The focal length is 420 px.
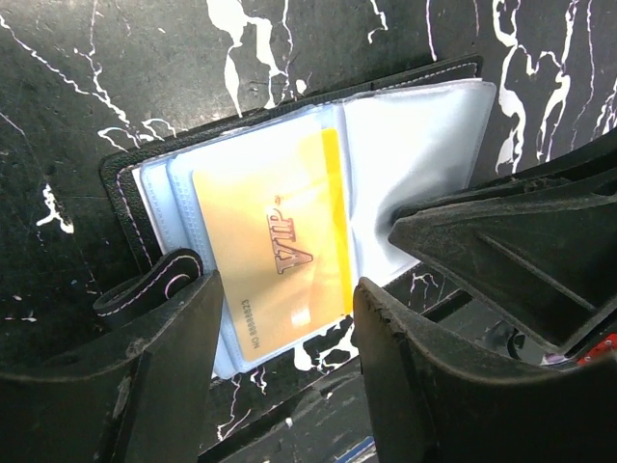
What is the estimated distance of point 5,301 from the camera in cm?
12.1

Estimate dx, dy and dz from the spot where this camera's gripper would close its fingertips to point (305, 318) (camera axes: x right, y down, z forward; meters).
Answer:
(0.007, 0.018, 0.030)

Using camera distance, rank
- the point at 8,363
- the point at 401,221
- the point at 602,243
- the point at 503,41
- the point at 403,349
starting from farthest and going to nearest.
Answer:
the point at 503,41
the point at 401,221
the point at 602,243
the point at 8,363
the point at 403,349

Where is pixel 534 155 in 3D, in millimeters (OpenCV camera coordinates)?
(134, -45, 253)

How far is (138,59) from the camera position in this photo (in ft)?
0.389

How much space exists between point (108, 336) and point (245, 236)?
0.068 m

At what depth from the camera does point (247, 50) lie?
13.5 centimetres

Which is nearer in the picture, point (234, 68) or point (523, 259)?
point (234, 68)

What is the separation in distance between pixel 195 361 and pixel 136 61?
0.285 feet

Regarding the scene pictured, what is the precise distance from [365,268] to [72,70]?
0.139 m

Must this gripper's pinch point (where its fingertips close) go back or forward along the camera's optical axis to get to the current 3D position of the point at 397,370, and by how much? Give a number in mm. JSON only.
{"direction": "back", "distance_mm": 60}

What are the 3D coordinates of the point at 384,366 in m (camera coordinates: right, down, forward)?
(0.018, 0.033, 0.102)

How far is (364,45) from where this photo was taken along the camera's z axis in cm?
16.0

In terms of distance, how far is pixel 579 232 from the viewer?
15.1cm

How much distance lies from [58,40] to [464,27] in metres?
0.160

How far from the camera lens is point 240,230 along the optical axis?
0.485 ft

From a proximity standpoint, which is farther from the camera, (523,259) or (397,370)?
(523,259)

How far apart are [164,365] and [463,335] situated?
0.830ft

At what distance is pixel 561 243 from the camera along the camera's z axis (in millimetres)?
155

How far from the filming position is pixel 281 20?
0.452 ft

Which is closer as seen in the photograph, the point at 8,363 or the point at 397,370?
the point at 397,370

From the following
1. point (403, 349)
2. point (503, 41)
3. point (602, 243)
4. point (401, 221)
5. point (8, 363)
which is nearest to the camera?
point (403, 349)

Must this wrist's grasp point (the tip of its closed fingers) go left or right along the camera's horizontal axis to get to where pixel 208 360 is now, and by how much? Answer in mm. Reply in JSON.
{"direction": "left", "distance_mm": 22}

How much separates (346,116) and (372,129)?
0.048 ft

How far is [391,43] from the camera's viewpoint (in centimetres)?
16.6

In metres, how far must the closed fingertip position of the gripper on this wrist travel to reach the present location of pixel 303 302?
0.029

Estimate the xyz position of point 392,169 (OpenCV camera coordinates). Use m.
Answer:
(0.036, -0.026, 0.179)
